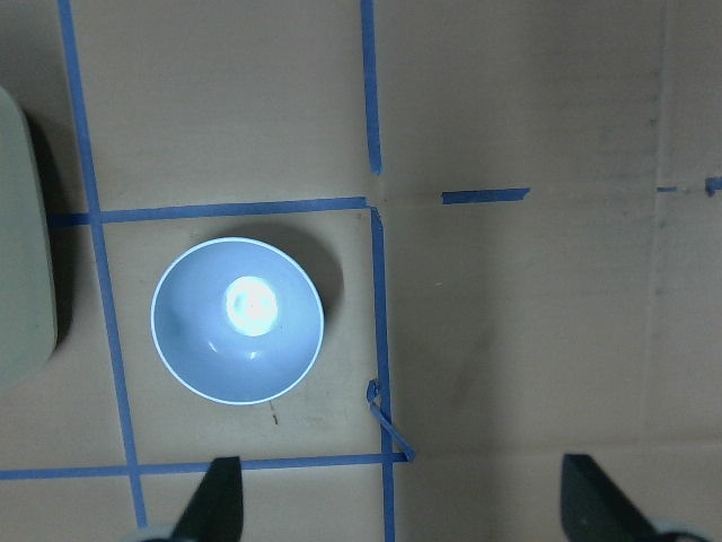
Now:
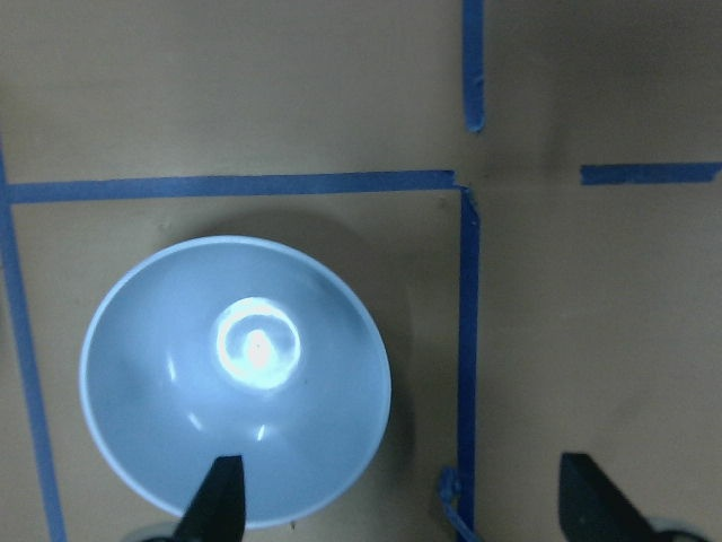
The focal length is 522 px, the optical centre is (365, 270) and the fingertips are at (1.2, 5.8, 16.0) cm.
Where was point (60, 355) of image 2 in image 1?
[131, 314]
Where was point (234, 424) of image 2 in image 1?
[237, 351]
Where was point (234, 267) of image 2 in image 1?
[235, 257]
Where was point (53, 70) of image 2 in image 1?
[127, 144]
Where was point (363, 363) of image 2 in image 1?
[310, 314]
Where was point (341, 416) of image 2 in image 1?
[300, 344]
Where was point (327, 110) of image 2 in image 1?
[289, 163]
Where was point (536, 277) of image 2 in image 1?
[419, 260]
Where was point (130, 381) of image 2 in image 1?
[177, 325]
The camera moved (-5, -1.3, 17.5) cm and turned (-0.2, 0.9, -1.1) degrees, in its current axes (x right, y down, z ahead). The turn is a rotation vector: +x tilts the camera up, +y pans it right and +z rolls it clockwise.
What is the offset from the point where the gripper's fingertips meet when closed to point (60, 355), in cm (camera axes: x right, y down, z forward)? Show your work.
Same point in image 1: (131, 314)
Lens distortion: small
Without the rotation = (131, 314) rotated by (0.2, -0.9, 1.1) degrees = (120, 308)
Parallax in x = 120 − 60 = 60 px
Pixels from centre = 120 − 365 = -245 px
Depth = (focal length × move right − pixels from centre × move ahead) ÷ parallax = (522 × (-5) − (-245) × 17.5) ÷ 60 = (-2610 − (-4287.5)) ÷ 60 = 1677.5 ÷ 60 = 28.0 cm
Right of the camera = (x − centre x) × depth ÷ focal length = (60 − 365) × 28.0 ÷ 522 = -16.4 cm
Down from the camera = (y − centre y) × depth ÷ focal length = (355 − 270) × 28.0 ÷ 522 = 4.6 cm
From the fingertips = (right, down, depth) − fingertips = (-16.4, 4.6, 28.0) − (1.2, 5.8, 16.0) = (-17.6, -1.2, 12.0) cm
Is that point where the fingertips would close? no
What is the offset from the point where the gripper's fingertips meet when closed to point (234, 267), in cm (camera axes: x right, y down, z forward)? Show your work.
Same point in image 1: (235, 257)
Lens distortion: small, but the parallax is too slight for a reliable depth
Estimated depth ≈ 25.0 cm
Right of the camera = (x − centre x) × depth ÷ focal length = (234 − 365) × 25.0 ÷ 522 = -6.3 cm
Down from the camera = (y − centre y) × depth ÷ focal length = (267 − 270) × 25.0 ÷ 522 = -0.1 cm
From the fingertips = (right, down, depth) − fingertips = (-6.3, -0.1, 25.0) − (1.2, 5.8, 16.0) = (-7.5, -5.9, 9.0) cm
Is that point where the fingertips would close? no
